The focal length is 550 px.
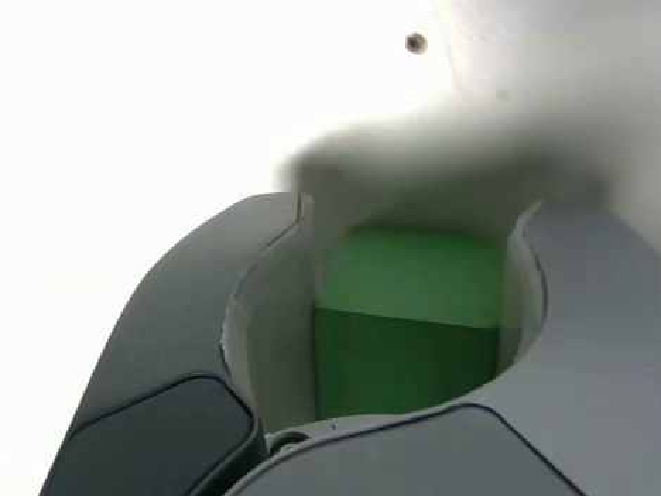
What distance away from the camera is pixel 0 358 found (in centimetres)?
21.5

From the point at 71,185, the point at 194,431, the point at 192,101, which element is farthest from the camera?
the point at 71,185

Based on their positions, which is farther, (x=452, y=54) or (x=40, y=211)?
(x=40, y=211)

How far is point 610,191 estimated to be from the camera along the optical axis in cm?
13.9

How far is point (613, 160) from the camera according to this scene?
0.444 ft

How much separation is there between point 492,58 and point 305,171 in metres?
0.055

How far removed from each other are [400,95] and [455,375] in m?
0.068

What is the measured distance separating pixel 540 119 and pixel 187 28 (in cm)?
9.0

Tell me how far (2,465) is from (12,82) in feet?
0.632

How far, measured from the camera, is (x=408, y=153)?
0.470 ft

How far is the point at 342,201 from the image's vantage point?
0.503 ft

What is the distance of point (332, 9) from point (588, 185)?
7.6cm

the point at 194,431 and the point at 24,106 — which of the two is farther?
the point at 24,106

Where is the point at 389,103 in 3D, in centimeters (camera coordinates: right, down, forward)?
(1.5, -3.6, 13.8)

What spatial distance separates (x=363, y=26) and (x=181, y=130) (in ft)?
0.188

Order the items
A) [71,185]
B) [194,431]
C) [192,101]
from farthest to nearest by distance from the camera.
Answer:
[71,185] > [192,101] > [194,431]

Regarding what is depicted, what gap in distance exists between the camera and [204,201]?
16.2cm

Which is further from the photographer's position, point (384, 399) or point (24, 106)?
point (24, 106)

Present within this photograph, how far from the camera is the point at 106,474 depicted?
0.206 ft

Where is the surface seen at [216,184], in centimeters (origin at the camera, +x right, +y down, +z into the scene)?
(-3.3, -1.8, 15.8)

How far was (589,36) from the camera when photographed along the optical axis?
12.3cm

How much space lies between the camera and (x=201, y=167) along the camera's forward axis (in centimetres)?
15.7

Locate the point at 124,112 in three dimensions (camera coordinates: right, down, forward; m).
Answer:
(-0.058, -0.038, 0.152)
